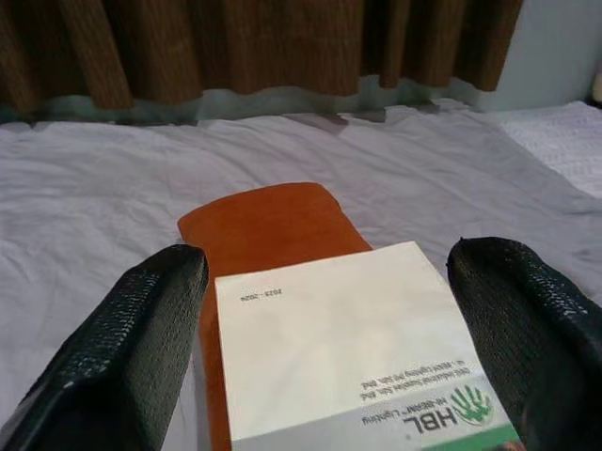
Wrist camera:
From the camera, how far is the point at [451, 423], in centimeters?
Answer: 24.7 cm from the camera.
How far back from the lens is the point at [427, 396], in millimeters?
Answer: Its depth is about 261 mm.
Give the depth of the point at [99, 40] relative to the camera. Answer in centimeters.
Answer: The point at [99, 40] sits about 74.5 cm away.
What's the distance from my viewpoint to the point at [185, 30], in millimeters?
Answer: About 788 mm.
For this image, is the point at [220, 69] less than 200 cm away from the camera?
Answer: yes
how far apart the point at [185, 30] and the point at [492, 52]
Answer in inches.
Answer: Approximately 27.5 in.
